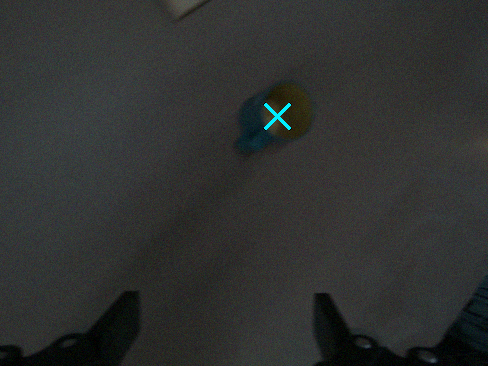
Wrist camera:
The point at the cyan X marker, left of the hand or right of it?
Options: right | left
right

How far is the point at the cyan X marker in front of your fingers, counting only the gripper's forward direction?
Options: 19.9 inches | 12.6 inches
12.6 inches

